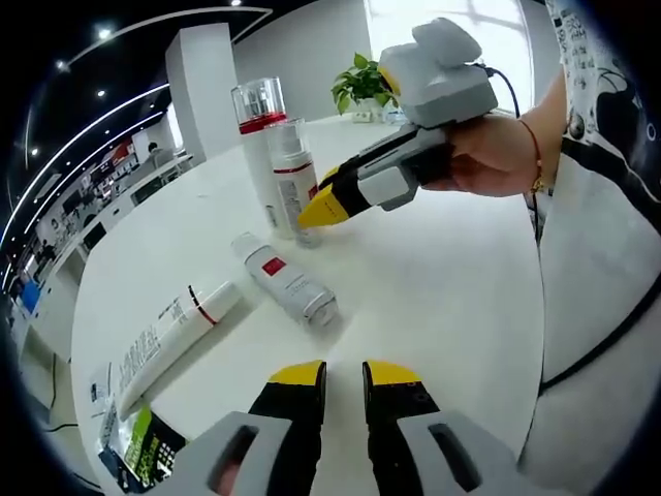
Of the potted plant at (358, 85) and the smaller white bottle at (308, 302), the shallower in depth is the smaller white bottle.
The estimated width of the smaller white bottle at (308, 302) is one inch.
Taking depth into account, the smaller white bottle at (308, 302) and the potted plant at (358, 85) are forty-two inches apart.
